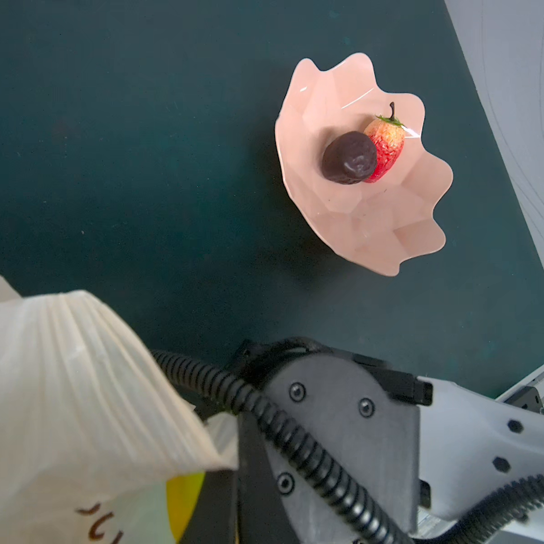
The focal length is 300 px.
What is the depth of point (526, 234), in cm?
53.1
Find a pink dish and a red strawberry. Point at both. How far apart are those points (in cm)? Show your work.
Pink dish: at (372, 221), depth ≈ 37.9 cm
Red strawberry: at (384, 131), depth ≈ 35.6 cm
Difference across the image ≈ 9.6 cm
Depth difference = 37.9 - 35.6 = 2.3 cm
Straight-line distance = √(difference across the image² + depth difference²) = √(9.6² + 2.3²) = 9.9 cm
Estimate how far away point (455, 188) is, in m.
0.483
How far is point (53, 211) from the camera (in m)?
0.269
